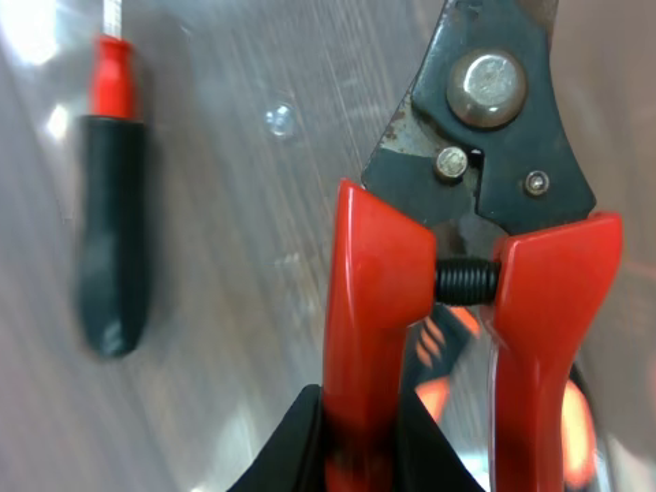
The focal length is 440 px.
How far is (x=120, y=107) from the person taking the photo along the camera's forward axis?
0.450ft

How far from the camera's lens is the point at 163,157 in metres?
0.15

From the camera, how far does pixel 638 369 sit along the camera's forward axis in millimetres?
156

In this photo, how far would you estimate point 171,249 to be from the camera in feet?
0.53

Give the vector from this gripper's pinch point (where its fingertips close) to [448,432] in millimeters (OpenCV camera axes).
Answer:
(39, 35, 68)

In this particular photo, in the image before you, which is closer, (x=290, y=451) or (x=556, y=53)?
(x=290, y=451)

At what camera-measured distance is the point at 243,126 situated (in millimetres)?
151

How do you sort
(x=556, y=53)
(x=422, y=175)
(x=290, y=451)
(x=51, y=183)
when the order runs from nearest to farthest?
(x=290, y=451) → (x=422, y=175) → (x=556, y=53) → (x=51, y=183)

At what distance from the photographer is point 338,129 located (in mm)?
148

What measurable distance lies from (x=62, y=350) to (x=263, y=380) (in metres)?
0.08

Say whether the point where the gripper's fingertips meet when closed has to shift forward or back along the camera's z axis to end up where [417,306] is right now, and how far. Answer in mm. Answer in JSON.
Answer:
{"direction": "back", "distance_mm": 19}

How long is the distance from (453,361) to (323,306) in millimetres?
50

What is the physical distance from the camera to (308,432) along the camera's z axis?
71 millimetres

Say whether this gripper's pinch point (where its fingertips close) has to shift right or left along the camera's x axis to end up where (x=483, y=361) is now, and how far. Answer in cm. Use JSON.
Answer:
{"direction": "right", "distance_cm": 5.0}

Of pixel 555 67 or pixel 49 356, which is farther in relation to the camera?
pixel 49 356

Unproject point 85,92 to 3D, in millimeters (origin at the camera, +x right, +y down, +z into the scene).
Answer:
(-81, -51, 153)

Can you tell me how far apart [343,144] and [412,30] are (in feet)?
0.14

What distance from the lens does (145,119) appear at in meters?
0.15

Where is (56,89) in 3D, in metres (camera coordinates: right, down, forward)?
(-0.090, -0.052, 0.154)

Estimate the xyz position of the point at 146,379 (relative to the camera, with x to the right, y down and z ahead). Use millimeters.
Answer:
(-67, 50, 170)

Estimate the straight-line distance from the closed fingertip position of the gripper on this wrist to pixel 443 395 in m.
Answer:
0.07

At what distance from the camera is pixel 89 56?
0.495 ft

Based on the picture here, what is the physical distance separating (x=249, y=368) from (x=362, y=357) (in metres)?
0.10

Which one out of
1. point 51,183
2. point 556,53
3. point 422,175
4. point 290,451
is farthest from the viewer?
point 51,183

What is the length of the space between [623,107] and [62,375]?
0.22m

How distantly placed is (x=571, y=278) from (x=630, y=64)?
0.353ft

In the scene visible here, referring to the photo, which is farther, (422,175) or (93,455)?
(93,455)
